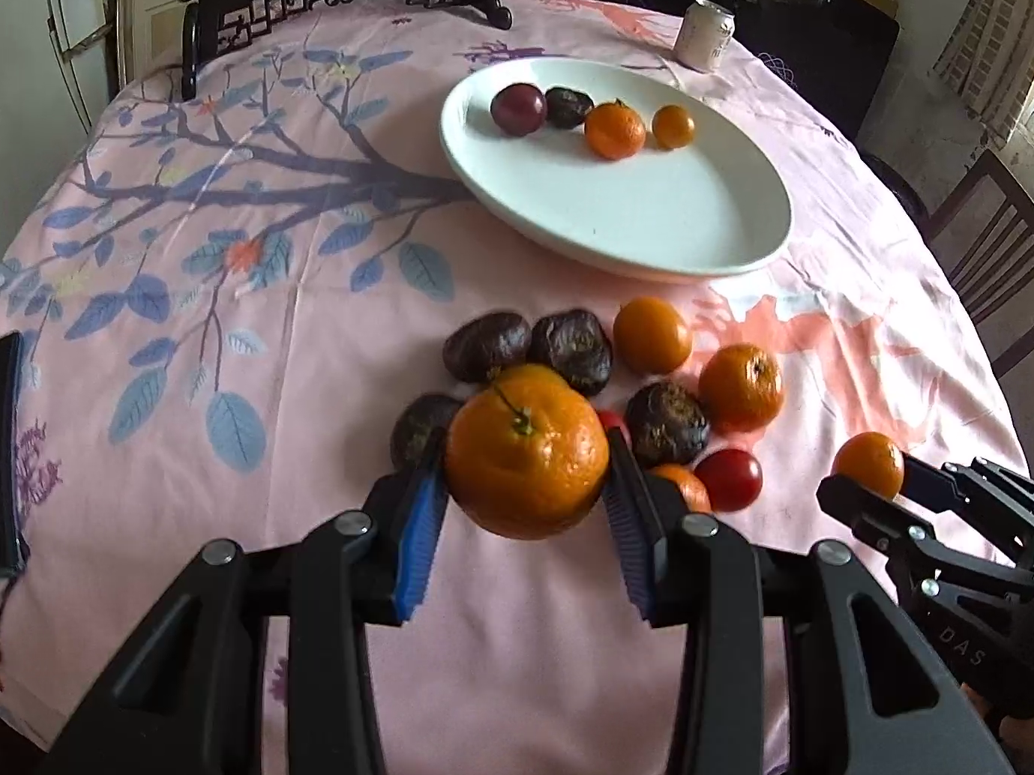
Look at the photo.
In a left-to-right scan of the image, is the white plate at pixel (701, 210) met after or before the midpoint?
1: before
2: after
2

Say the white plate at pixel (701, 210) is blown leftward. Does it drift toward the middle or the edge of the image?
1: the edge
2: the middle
2

